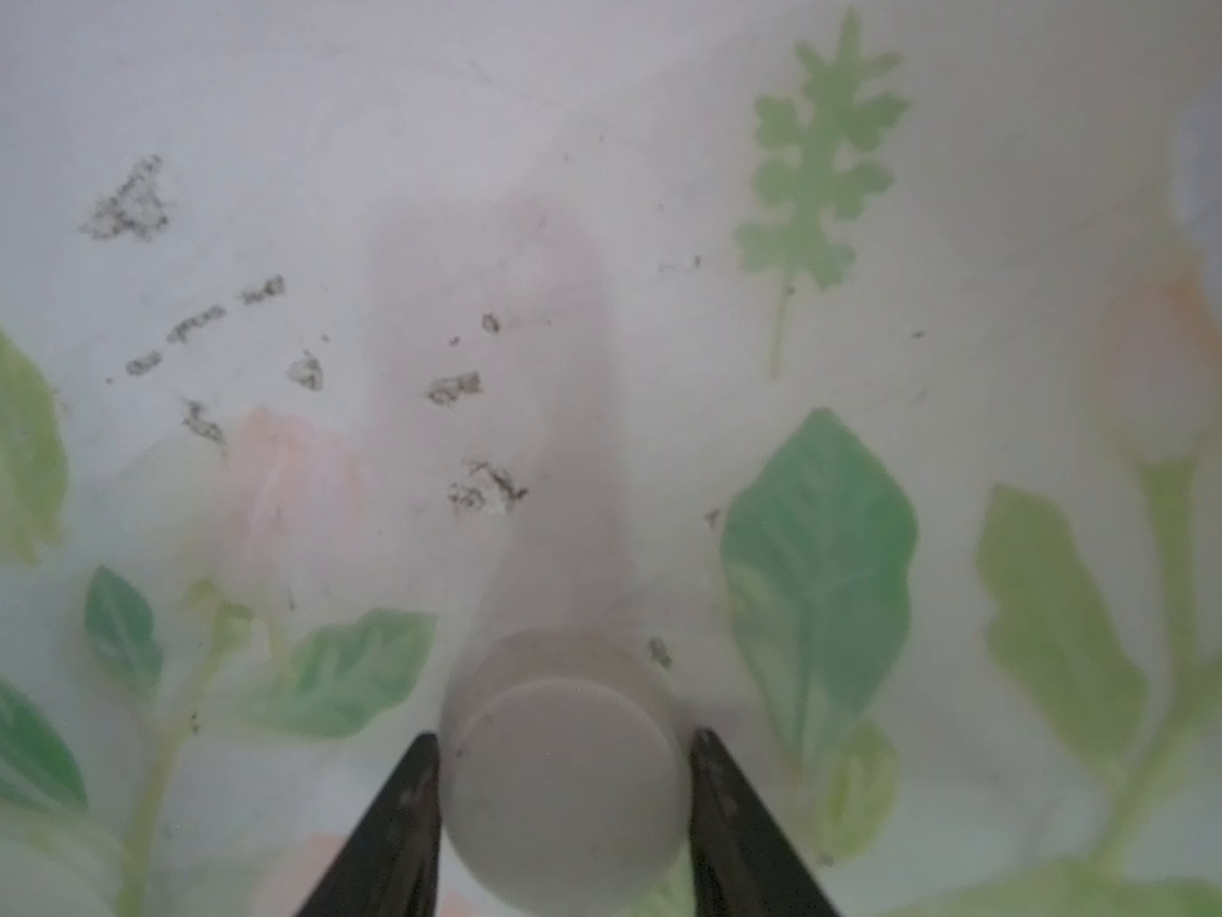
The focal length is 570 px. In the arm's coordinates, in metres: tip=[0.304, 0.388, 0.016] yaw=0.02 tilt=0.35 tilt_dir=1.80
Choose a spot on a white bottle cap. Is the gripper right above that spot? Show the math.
White bottle cap: at (561, 790)
Where the gripper would land: (567, 755)
Gap right in the picture ≈ -0.001 m
Gap up in the picture ≈ 0.003 m
Picture right, in the arm's axes = (cos(yaw), sin(yaw)) = (cos(0.02), sin(0.02)) = (1.000, 0.020)
Picture up, in the arm's axes = (-sin(yaw), cos(yaw)) = (-0.020, 1.000)
Move = gap right × picture right + gap up × picture up = -0.001 × (1.000, 0.020) + 0.003 × (-0.020, 1.000) = (-0.001, 0.003) m
Target = tip + move = (0.304, 0.388) + (-0.001, 0.003) = (0.303, 0.391) m
Distance to move = √((-0.001)² + 0.003²) = 0.003 m
Lined up (within 0.02 m)? 0.003 < 0.02, so yes
